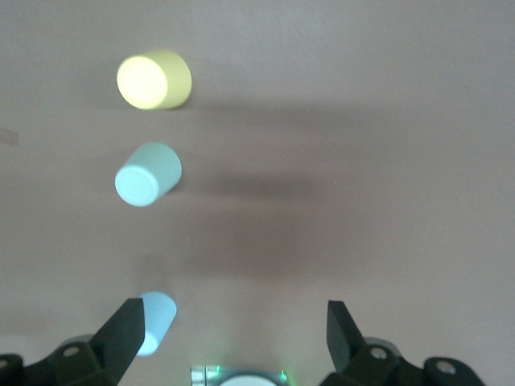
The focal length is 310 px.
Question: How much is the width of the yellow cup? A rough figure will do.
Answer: About 6 centimeters

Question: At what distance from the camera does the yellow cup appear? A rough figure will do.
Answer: About 34 centimeters

